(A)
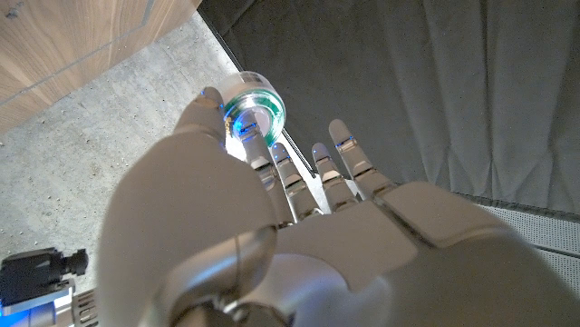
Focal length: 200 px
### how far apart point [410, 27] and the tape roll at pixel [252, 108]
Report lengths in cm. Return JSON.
{"estimate_cm": 48.6}

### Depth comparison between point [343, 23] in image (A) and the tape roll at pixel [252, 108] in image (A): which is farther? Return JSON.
{"estimate": "point [343, 23] in image (A)"}

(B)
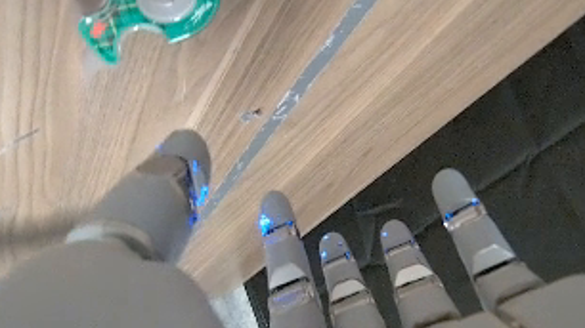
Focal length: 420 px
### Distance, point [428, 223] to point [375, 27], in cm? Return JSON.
{"estimate_cm": 35.1}

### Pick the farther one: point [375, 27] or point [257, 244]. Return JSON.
{"estimate": "point [257, 244]"}

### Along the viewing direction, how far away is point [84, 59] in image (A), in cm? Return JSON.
{"estimate_cm": 44.0}

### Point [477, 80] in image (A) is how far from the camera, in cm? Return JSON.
{"estimate_cm": 43.3}

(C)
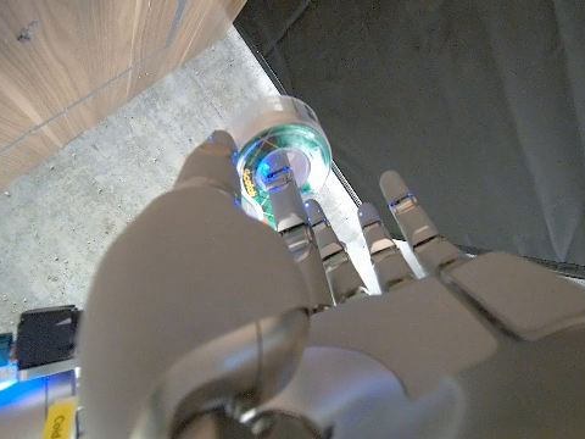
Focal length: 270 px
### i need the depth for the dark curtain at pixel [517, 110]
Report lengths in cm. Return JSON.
{"estimate_cm": 46.4}

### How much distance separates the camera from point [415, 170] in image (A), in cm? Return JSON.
{"estimate_cm": 69.5}

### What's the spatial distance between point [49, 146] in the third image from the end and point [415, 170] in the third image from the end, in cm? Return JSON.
{"estimate_cm": 110.0}

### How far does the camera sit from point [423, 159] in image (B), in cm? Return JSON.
{"estimate_cm": 62.6}

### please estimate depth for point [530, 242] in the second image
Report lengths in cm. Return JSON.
{"estimate_cm": 49.9}

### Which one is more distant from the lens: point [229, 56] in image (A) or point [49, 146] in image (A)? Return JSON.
{"estimate": "point [229, 56] in image (A)"}

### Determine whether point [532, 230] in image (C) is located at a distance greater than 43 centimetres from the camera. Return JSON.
{"estimate": true}

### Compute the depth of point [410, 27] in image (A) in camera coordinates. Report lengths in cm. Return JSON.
{"estimate_cm": 44.2}

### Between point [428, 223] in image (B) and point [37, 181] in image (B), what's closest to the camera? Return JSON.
{"estimate": "point [37, 181] in image (B)"}

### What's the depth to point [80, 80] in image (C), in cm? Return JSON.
{"estimate_cm": 43.6}

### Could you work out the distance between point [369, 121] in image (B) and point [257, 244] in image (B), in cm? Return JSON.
{"estimate_cm": 31.2}

